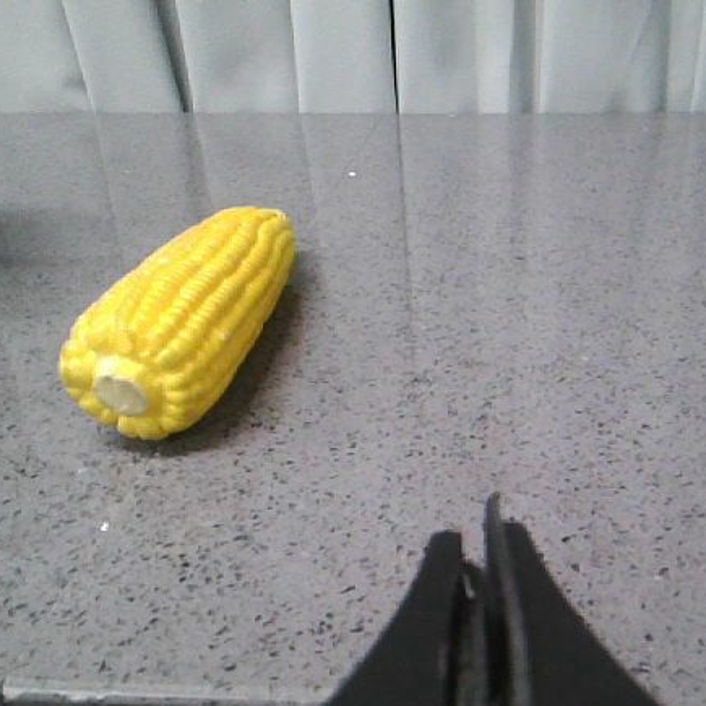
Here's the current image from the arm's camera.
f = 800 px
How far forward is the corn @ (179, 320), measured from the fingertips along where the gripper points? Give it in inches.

around 6.0 inches

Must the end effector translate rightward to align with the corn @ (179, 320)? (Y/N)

N

